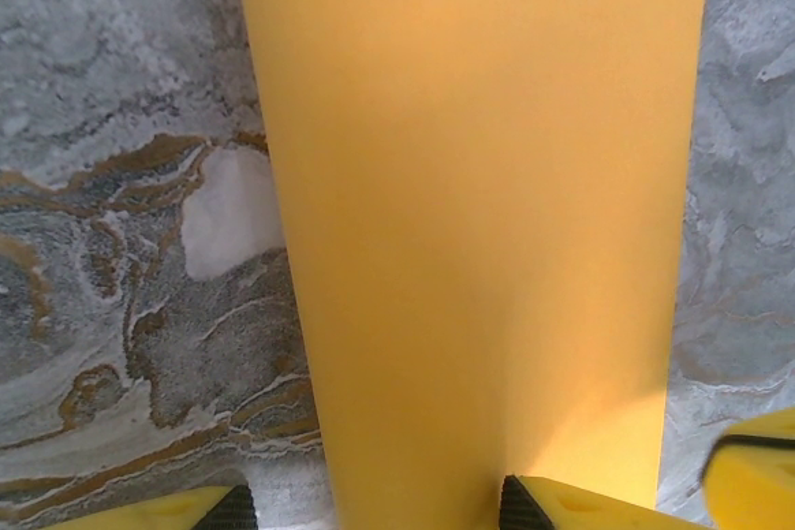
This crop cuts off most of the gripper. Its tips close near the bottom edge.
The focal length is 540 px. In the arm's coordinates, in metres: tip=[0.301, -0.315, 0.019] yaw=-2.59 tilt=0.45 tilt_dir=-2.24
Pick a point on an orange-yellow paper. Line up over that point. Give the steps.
Orange-yellow paper: pixel (477, 133)
Spot straight below the gripper: (366, 497)
Error right in the image ≈ 0.017 m
Error up in the image ≈ 0.062 m
Image right, in the arm's axes = (cos(yaw), sin(yaw)) = (cos(-2.59), sin(-2.59)) = (-0.852, -0.524)
Image up, in the arm's axes = (-sin(yaw), cos(yaw)) = (0.524, -0.852)
Move = error right × image right + error up × image up = 0.017 × (-0.852, -0.524) + 0.062 × (0.524, -0.852) = (0.018, -0.062) m
Goal = tip + move = (0.301, -0.315) + (0.018, -0.062) = (0.319, -0.377) m
Distance to move = √(0.018² + (-0.062)²) = 0.065 m
Lined up to begin with (within 0.02 m)? 0.065 ≥ 0.02, so no
